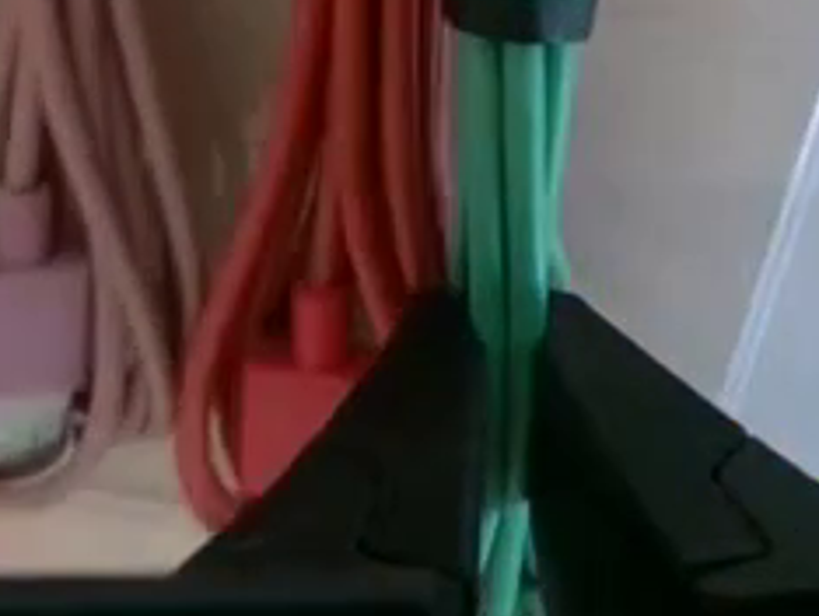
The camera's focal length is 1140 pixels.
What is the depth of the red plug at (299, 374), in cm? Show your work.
Actual size ≈ 2.0 cm
Endpoints: (239, 460), (348, 305)
Apparent size = sqrt((348 - 239)^2 + (460 - 305)^2) = 189 px
Depth = focal length * actual size / apparent size = 1140 * 2.0 / 189 = 12.1 cm
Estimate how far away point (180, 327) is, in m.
0.124
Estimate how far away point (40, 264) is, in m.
0.120
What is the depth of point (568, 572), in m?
0.084
